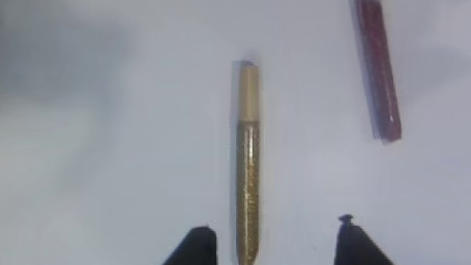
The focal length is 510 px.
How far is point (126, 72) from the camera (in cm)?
29.1
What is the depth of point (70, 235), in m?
0.301
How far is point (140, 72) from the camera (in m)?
0.292
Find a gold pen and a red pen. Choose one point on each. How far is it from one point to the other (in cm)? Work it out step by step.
Gold pen: at (247, 165), depth: about 30.1 cm
Red pen: at (371, 42), depth: about 30.4 cm
Offset across the image: about 10.3 cm
Depth offset = 30.4 - 30.1 = 0.3 cm
Distance = sqrt(offset across the image^2 + depth offset^2) = sqrt(10.3^2 + 0.3^2) = 10.3 cm
